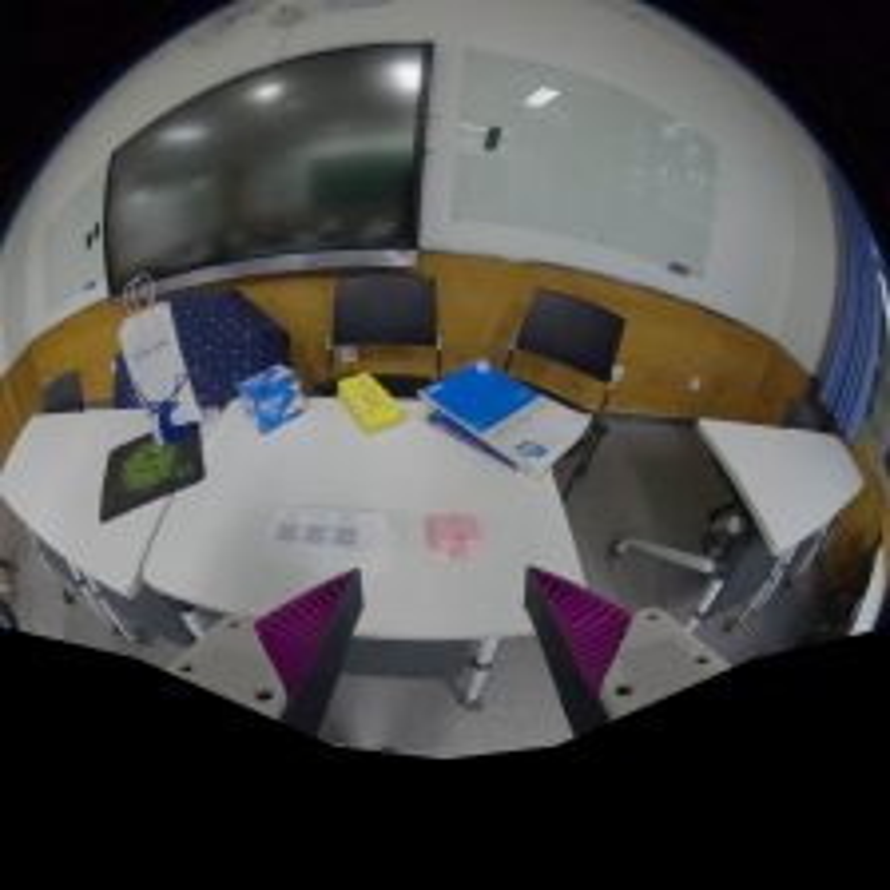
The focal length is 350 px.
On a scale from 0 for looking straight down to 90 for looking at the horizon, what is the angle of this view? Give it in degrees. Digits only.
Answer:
48
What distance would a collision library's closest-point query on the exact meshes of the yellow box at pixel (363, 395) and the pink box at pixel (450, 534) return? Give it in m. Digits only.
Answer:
0.233
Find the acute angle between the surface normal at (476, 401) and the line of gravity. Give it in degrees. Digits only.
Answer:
4
